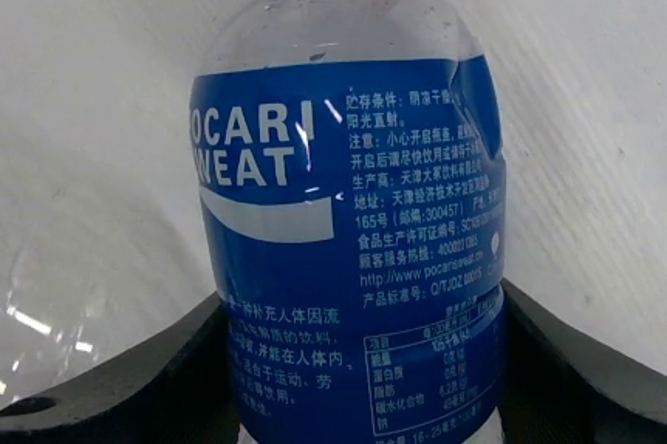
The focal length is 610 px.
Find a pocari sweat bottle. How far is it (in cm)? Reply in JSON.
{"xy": [345, 115], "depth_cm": 8.9}
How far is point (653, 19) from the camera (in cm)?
15.8
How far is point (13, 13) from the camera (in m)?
0.165
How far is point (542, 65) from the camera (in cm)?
16.2
